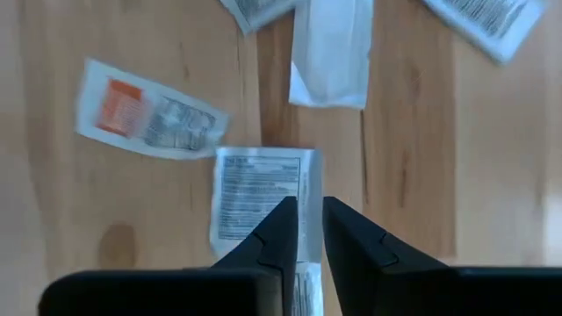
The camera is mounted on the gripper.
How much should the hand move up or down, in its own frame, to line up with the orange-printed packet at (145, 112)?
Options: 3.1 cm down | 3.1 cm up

3.1 cm up

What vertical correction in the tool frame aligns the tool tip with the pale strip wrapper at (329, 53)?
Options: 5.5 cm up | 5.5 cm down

5.5 cm up

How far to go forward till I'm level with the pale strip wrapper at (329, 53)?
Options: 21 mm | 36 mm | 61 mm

36 mm

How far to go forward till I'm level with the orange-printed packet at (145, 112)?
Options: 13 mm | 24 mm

24 mm

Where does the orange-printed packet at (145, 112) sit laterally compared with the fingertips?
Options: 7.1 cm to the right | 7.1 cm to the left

7.1 cm to the left

